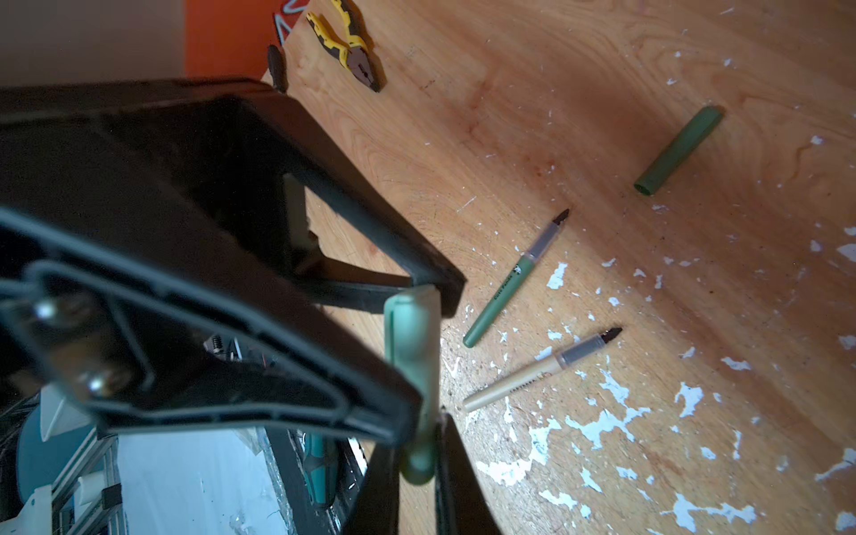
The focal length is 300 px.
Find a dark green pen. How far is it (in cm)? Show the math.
Location: (536, 251)
Endpoints: (466, 347), (564, 210)
Apparent size = √((564 - 466)² + (347 - 210)²) = 168 px
Physical size ≈ 12.3 cm
Depth = focal length · physical size / apparent size = 300 · 12.3 / 168 = 22.0 cm
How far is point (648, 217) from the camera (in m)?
0.199
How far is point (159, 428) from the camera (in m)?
0.077
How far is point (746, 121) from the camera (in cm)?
18.2
